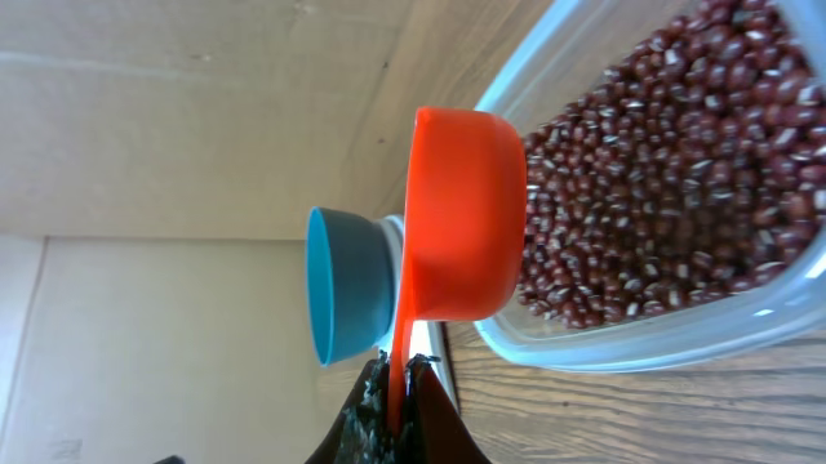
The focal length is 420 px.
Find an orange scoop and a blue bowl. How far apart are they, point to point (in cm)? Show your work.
Orange scoop: at (466, 172), depth ~ 10.2 cm
Blue bowl: at (349, 255), depth ~ 38.0 cm
Offset across the image ~ 7.8 cm
Depth offset = 38.0 - 10.2 = 27.8 cm
Distance = sqrt(offset across the image**2 + depth offset**2) = sqrt(7.8**2 + 27.8**2) = 28.9 cm
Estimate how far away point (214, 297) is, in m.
1.09
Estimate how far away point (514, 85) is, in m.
0.17
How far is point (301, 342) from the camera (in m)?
1.17
